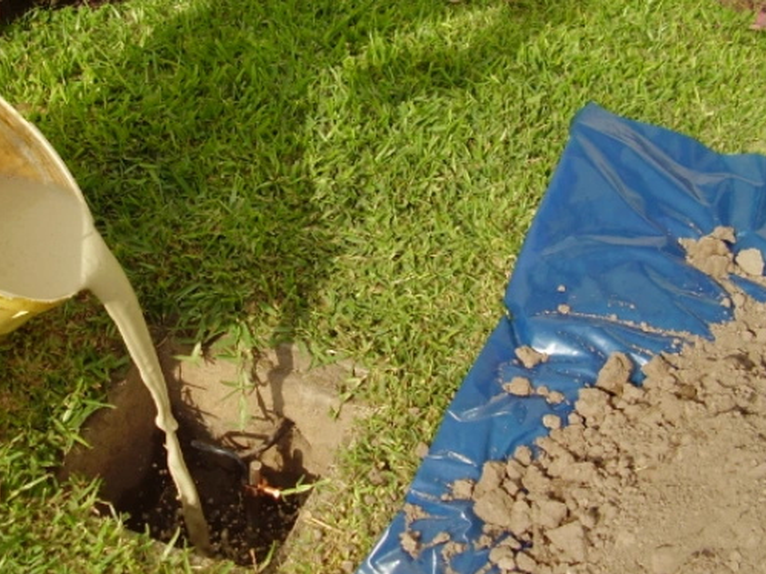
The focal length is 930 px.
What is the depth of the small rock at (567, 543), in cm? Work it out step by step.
Opposite edges: (566, 523), (580, 562)
True span ≈ 10.1 cm
Span in the image = √((580 − 566)² + (562 − 523)²) = 41 px
Depth = focal length × true span / span in the image = 930 × 10.1 / 41 = 229.1 cm
